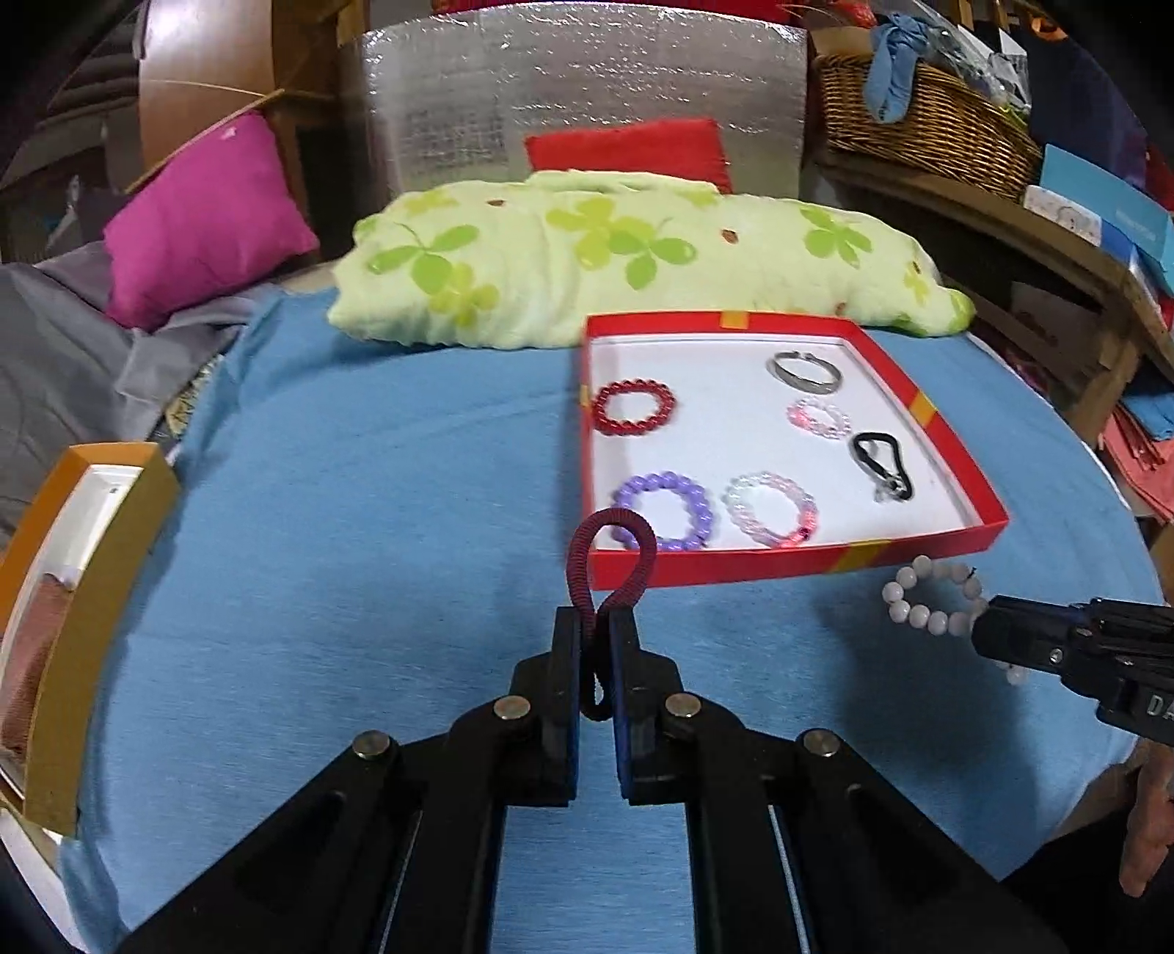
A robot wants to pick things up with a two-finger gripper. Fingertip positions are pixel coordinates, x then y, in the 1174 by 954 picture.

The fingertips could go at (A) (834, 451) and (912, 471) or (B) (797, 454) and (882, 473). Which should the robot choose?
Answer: A

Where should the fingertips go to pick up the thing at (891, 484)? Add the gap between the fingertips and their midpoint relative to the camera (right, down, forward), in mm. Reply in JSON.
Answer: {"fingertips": [[845, 460], [907, 467]], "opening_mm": 51, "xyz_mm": [196, -27, 257]}

